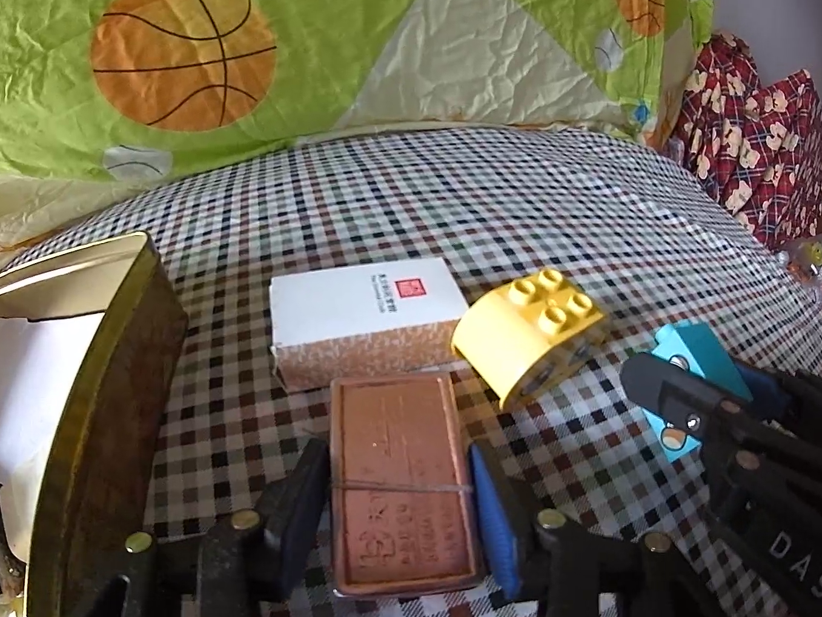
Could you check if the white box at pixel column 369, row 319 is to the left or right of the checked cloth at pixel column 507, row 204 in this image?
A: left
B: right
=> A: left
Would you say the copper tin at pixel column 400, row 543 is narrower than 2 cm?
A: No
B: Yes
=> A: No
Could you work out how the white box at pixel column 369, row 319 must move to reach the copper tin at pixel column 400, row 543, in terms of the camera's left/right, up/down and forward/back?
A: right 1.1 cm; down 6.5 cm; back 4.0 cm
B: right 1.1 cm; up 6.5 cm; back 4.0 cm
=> A: right 1.1 cm; down 6.5 cm; back 4.0 cm
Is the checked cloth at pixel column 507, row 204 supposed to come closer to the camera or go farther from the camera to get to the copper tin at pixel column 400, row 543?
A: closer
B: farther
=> A: closer
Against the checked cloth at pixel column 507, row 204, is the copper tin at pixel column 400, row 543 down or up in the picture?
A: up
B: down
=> B: down
